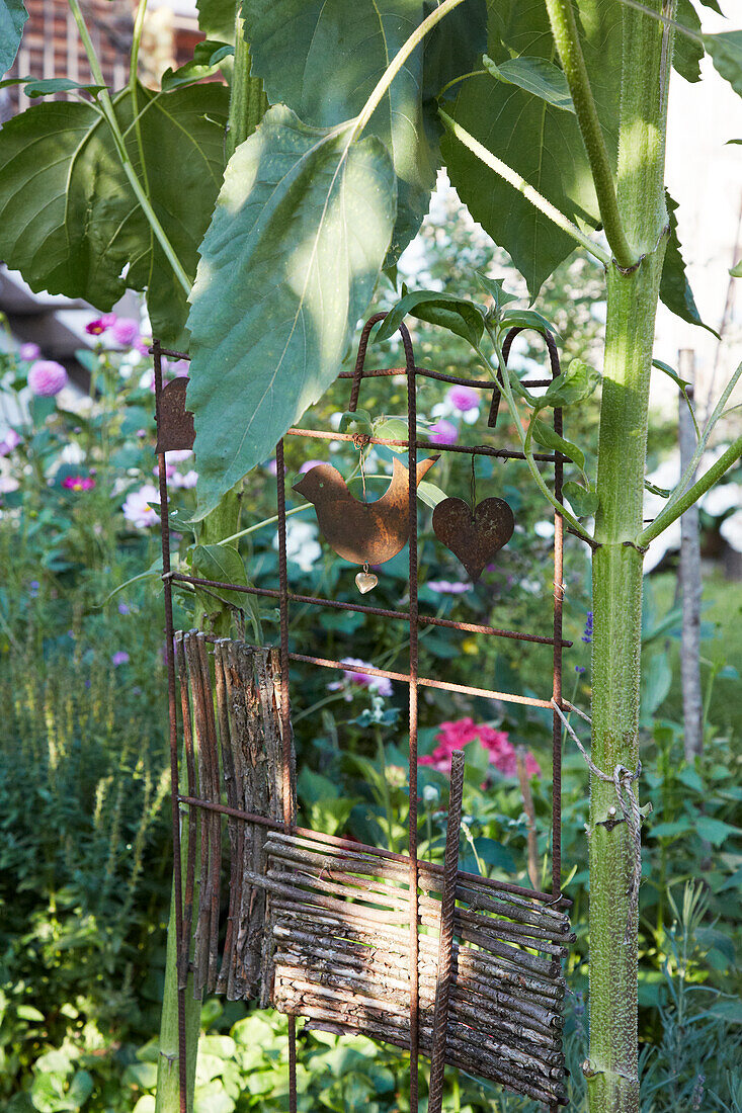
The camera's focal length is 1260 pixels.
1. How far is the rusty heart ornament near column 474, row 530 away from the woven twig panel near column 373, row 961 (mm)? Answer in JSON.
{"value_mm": 374}
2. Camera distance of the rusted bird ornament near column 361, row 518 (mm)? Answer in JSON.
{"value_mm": 1023}
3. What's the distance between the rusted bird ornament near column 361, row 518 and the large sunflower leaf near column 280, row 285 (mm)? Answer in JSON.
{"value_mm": 239}
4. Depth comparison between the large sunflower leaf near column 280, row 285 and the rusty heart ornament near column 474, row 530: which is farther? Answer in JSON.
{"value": "rusty heart ornament"}
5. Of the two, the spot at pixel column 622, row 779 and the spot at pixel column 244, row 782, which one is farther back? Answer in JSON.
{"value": "spot at pixel column 244, row 782"}
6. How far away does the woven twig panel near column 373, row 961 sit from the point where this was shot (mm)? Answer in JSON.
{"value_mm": 1054}
